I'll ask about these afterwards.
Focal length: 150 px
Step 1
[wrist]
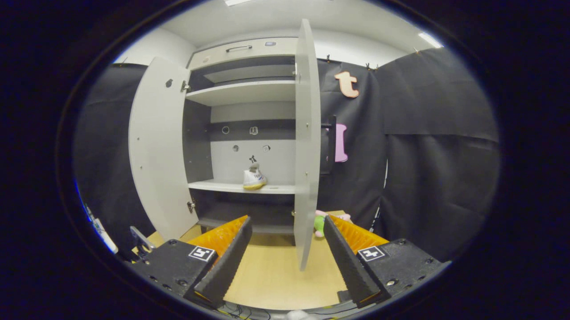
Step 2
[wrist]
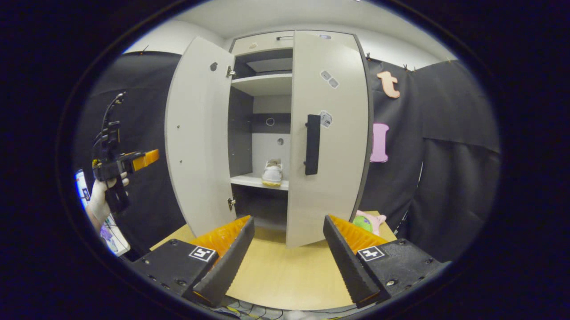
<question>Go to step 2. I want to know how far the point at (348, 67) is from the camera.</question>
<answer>about 31.8 cm</answer>
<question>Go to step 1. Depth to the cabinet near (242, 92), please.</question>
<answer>about 53.7 cm</answer>
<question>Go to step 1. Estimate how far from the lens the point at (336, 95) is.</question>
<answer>about 91.9 cm</answer>
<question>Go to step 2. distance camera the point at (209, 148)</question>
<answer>about 40.4 cm</answer>
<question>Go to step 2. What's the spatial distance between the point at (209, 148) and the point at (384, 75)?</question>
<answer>about 127.6 cm</answer>
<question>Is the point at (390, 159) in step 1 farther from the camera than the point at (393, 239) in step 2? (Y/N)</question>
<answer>Y</answer>
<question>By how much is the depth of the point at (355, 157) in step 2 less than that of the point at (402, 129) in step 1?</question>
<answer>34.4 cm</answer>
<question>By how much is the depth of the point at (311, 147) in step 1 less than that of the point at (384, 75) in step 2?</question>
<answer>48.7 cm</answer>
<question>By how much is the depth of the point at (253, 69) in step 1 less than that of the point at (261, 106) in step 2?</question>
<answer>16.0 cm</answer>
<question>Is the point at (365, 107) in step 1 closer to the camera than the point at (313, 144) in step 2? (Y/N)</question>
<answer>N</answer>
